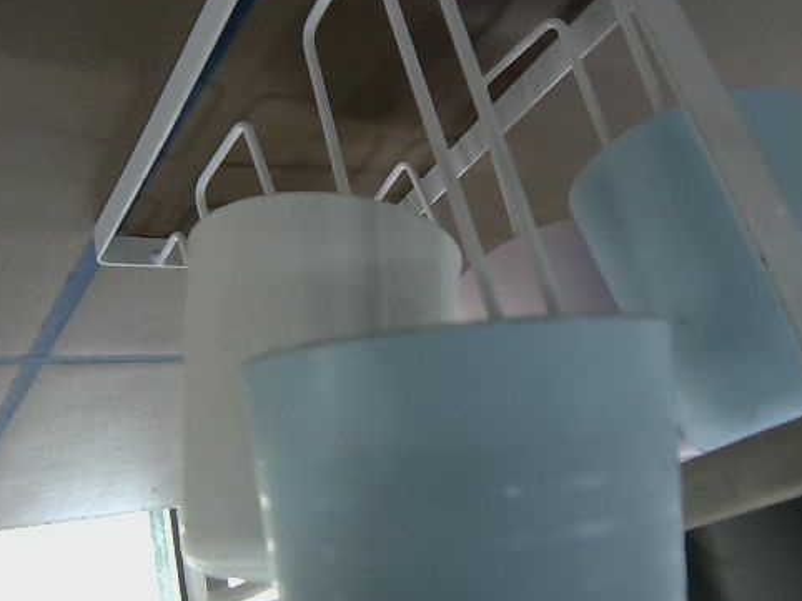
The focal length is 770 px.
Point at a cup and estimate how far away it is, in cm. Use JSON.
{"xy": [471, 480], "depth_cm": 9.8}
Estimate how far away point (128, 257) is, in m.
0.33
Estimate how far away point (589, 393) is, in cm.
10.2
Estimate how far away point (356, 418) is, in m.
0.10
